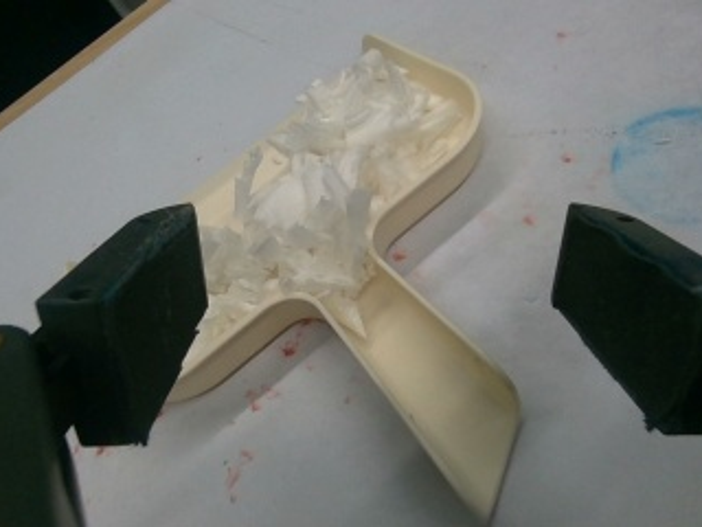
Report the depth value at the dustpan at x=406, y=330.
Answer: 152 millimetres.
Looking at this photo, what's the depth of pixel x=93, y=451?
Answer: 169 millimetres.
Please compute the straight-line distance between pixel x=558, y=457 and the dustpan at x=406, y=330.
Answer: 55 millimetres.
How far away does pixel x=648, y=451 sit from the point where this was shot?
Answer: 112 millimetres.
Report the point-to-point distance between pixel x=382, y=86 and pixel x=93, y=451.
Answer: 172 millimetres.
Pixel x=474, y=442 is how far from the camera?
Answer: 127 millimetres.
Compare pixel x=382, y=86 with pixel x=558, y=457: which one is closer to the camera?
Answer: Pixel x=558, y=457.
